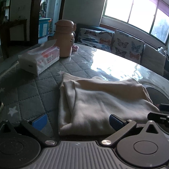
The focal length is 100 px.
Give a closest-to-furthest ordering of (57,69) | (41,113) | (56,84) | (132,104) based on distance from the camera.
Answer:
(41,113)
(132,104)
(56,84)
(57,69)

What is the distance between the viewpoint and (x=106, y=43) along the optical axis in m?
1.610

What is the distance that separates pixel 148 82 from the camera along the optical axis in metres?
0.394

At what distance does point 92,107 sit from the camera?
0.181m

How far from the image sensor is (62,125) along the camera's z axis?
0.489 ft

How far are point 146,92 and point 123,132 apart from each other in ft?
0.840

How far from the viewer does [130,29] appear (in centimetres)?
206.0

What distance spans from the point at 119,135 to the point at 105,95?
0.485ft

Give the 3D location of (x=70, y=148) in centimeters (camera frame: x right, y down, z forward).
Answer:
(-0.8, 4.1, 5.2)

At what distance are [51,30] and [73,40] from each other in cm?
383.4

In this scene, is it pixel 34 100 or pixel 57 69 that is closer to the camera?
pixel 34 100

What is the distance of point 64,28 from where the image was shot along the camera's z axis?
310mm

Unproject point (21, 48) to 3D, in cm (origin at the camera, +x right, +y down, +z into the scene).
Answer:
(-159.4, -95.6, 199.1)

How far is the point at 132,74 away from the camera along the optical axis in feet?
1.338

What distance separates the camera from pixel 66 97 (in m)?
0.205

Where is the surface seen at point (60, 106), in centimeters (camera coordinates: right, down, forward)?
(-4.8, 4.4, 18.3)

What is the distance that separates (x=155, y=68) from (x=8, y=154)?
217.9 cm

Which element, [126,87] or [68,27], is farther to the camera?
[68,27]

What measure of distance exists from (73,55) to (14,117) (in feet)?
1.113

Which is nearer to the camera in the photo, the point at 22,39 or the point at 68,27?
the point at 68,27

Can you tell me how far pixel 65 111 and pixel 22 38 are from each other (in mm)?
2848

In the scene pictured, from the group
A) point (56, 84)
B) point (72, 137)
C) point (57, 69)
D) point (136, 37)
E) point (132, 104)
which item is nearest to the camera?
point (72, 137)

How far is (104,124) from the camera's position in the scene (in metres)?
0.159
